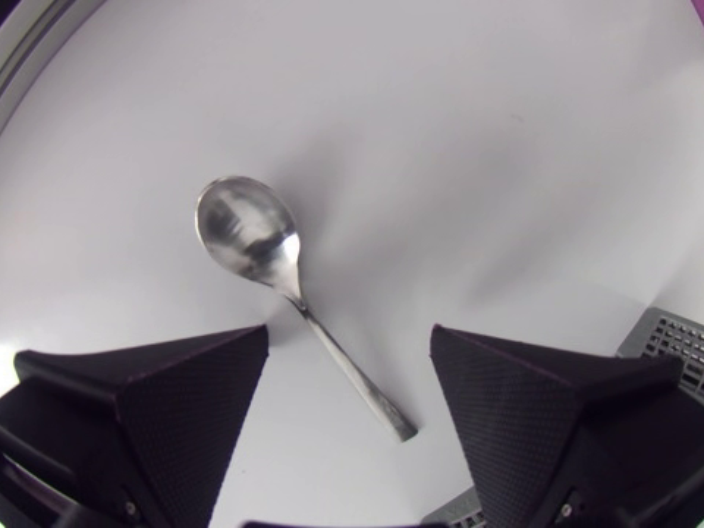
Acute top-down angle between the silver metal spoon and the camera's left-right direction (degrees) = 55
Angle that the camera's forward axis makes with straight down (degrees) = 16
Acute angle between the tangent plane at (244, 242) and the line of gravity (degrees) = 77
